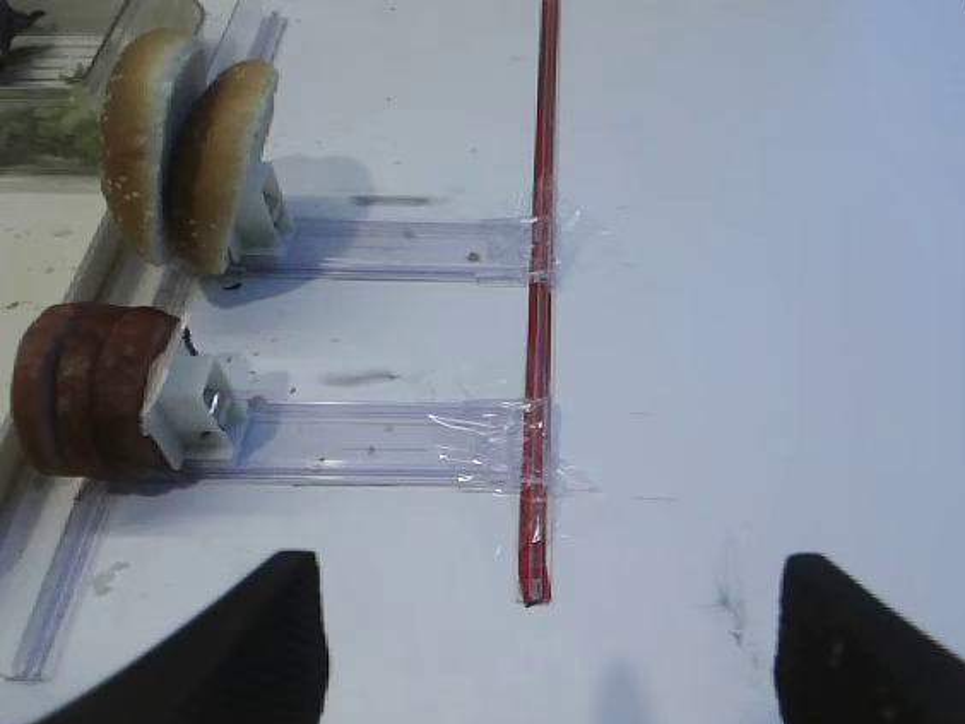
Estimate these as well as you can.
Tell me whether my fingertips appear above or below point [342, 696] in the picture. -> above
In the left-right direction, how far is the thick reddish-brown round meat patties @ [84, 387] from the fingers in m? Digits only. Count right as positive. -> -0.155
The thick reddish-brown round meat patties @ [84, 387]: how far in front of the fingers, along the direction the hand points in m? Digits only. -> 0.164
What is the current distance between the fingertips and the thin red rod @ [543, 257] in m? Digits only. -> 0.296
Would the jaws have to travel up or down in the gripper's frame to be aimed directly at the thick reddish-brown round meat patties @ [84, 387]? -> down
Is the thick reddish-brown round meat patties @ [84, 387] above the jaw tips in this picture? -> yes
